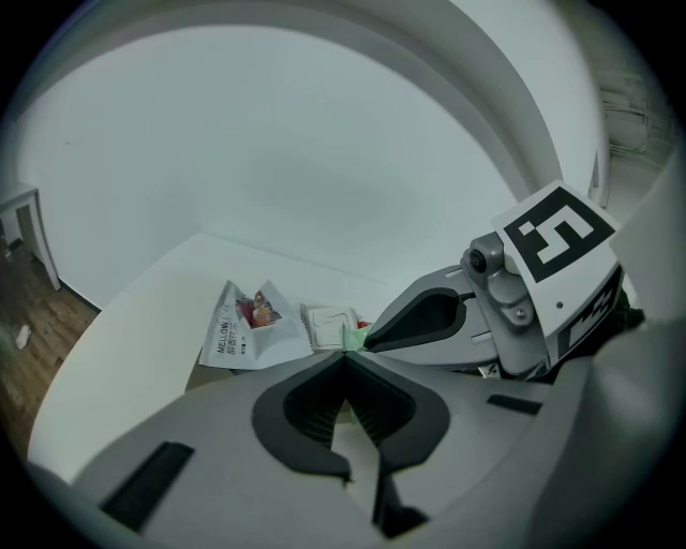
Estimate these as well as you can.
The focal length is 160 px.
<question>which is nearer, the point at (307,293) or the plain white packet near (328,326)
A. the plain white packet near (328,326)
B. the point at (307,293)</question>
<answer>A</answer>
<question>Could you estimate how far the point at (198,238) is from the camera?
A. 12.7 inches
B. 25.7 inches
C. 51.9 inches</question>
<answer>A</answer>
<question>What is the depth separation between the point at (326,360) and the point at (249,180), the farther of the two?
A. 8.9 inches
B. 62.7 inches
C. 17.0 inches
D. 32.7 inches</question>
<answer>A</answer>
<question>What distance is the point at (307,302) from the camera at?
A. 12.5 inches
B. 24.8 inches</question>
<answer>A</answer>
